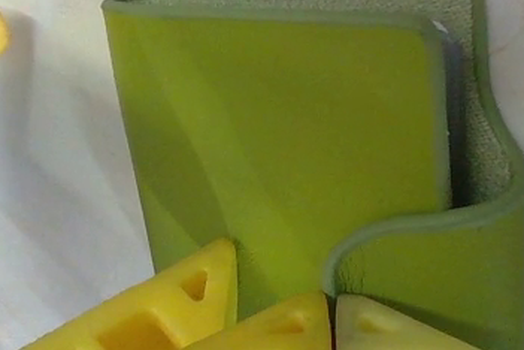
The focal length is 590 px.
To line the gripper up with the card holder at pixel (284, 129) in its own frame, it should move 0.8 centimeters to the left and 2.7 centimeters up.
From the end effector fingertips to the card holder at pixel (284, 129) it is 3.2 centimeters.
